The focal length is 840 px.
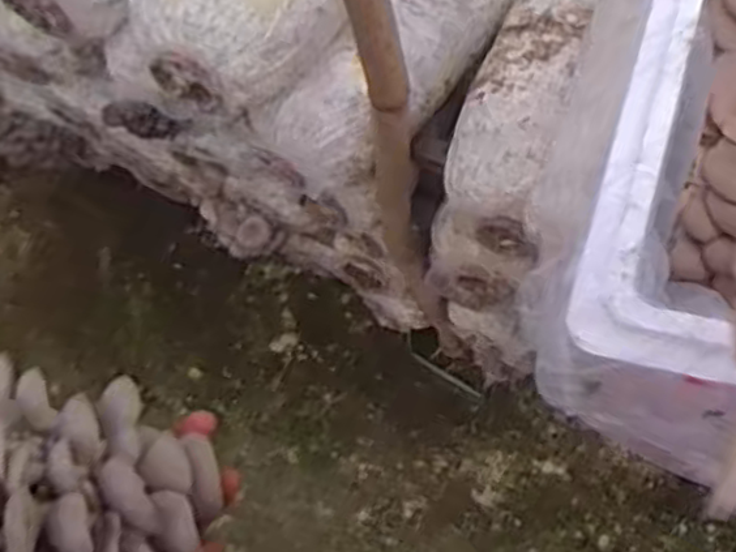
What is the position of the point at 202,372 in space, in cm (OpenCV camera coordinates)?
(-26.7, 16.5, 155.5)

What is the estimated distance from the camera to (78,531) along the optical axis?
1.293 ft

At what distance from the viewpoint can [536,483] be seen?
1.325 meters

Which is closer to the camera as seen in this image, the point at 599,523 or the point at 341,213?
the point at 341,213

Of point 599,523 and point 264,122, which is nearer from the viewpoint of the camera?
point 264,122

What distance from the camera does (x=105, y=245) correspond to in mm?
1680

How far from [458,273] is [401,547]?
0.619 meters

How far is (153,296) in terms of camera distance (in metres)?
1.622

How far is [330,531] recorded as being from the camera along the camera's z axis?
1396 millimetres

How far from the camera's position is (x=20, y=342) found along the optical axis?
5.476 feet

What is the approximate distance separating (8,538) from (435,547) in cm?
102.8

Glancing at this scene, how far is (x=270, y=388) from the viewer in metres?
1.502

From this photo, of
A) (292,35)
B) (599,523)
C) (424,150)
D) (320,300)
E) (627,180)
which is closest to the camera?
(627,180)

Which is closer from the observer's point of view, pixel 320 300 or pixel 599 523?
pixel 599 523

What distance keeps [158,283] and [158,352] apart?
12.7 cm

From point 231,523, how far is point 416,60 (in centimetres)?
88.0

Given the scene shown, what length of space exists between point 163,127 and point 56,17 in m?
0.131

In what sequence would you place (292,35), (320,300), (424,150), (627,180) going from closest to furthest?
(627,180), (292,35), (424,150), (320,300)

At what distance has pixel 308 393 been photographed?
147.9 centimetres

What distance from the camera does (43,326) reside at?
1.662 metres

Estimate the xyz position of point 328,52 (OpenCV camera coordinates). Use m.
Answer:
(-0.032, -0.207, 0.810)

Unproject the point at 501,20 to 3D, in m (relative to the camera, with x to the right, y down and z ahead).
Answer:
(0.139, -0.264, 0.862)

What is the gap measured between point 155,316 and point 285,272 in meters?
0.241
